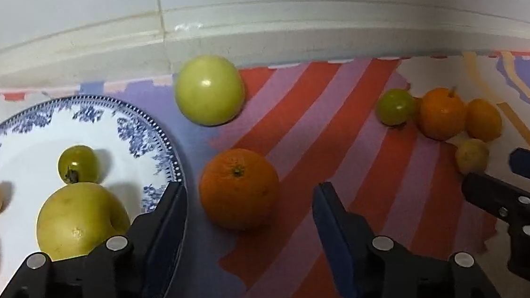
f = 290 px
If you stood opposite the camera facing the lens, which side is the blue-and-white floral plate at (x=18, y=156) on, left or right?
=> right
If the goal is to get the blue-and-white floral plate at (x=18, y=156) farther from the photo's vertical midline, should I tap its left or right side?
=> right
